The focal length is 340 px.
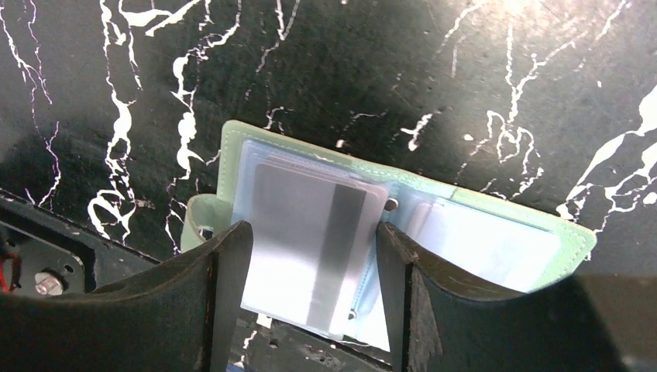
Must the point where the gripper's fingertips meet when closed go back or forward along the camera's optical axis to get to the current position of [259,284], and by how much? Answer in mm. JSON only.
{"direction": "forward", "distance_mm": 26}

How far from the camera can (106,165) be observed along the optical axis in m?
0.17

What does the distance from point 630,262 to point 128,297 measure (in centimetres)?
18.1

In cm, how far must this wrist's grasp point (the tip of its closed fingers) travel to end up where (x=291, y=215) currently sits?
1.2

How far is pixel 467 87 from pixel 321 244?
0.09m

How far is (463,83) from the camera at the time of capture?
0.12 meters

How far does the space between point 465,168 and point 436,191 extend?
0.01 m

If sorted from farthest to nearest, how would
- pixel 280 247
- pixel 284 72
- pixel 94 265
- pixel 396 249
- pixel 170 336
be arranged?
pixel 94 265
pixel 280 247
pixel 284 72
pixel 396 249
pixel 170 336

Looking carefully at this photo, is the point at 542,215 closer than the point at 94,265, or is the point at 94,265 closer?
the point at 542,215

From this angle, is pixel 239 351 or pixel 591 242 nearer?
pixel 591 242

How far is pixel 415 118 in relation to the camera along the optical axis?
5.13 inches

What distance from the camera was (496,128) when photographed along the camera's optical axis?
126mm

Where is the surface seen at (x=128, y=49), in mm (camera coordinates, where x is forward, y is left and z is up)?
(142, 86, 59)

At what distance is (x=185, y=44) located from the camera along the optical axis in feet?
0.44

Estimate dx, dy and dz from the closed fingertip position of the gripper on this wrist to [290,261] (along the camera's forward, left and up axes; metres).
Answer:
(0.016, 0.011, -0.018)

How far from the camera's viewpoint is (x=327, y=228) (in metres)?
0.15

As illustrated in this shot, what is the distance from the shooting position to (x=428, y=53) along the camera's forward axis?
120 millimetres

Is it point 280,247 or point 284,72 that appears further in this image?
point 280,247

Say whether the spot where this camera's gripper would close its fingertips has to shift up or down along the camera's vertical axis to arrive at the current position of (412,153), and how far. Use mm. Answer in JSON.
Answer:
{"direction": "up", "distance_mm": 32}

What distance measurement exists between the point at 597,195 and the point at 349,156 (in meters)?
0.10

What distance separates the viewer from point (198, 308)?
0.293 feet

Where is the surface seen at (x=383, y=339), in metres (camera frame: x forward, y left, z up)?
(0.182, -0.029, -0.081)

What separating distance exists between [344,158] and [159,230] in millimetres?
115

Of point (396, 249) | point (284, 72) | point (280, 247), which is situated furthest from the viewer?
point (280, 247)

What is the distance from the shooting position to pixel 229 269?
118 millimetres

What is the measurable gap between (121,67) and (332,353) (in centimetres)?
19.0

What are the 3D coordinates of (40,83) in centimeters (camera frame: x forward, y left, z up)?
(15.8, 13.7, 5.0)
